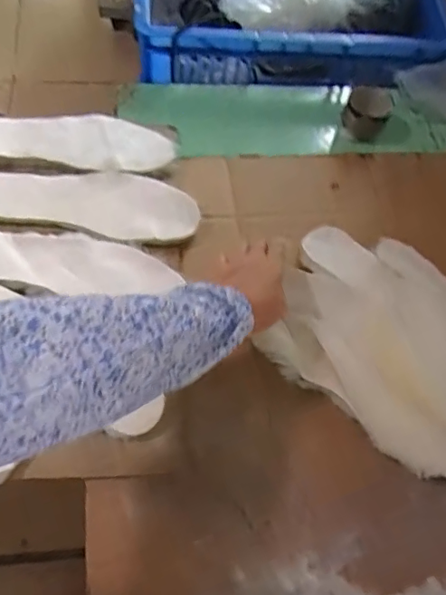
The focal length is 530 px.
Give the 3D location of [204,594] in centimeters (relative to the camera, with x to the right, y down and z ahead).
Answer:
(-1.7, 26.5, 45.2)

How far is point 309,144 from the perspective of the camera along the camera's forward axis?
0.86m

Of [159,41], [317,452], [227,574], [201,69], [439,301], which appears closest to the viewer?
[227,574]

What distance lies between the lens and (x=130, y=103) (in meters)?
0.77

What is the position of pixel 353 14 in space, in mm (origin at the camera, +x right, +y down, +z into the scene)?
(194, -420, 827)

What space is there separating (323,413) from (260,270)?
16.0 centimetres

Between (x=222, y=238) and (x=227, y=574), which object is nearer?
(x=227, y=574)

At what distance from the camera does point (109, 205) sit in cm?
63.1

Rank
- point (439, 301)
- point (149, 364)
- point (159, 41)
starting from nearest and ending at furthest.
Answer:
point (149, 364) → point (439, 301) → point (159, 41)

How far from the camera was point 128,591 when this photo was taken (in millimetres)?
448

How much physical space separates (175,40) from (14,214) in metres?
0.34

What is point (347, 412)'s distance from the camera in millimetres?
536

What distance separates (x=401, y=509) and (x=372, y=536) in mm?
39

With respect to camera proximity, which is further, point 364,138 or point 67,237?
point 364,138

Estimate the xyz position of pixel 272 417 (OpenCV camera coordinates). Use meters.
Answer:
(0.050, 0.122, 0.530)

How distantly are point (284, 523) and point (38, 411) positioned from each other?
0.930 feet

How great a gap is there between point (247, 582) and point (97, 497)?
158 millimetres

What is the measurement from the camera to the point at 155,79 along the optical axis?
0.82 meters

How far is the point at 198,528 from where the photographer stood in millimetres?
477

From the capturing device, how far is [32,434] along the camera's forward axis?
31.1 centimetres

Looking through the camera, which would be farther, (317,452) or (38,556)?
(38,556)

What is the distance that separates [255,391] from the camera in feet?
1.78

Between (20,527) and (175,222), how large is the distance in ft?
2.82
